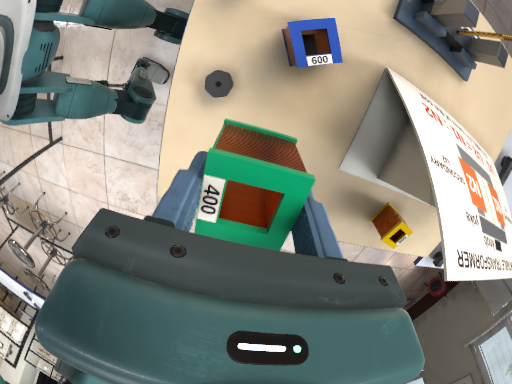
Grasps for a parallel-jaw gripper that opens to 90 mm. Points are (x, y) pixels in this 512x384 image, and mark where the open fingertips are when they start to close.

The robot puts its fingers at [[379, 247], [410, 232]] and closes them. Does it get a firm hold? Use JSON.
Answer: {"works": false, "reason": "misses"}

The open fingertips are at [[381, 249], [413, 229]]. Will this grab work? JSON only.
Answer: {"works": false, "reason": "misses"}

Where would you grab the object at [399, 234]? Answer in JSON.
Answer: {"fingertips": [[377, 235], [404, 215]]}

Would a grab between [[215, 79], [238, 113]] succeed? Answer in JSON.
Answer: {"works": false, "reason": "finger_hits_object"}

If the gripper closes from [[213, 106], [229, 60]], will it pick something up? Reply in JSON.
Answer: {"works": true}

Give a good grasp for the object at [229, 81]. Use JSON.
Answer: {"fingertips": [[209, 66], [232, 100]]}

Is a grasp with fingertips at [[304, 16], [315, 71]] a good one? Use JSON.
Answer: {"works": true}

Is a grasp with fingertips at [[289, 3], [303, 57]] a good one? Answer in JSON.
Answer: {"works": false, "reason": "finger_hits_object"}

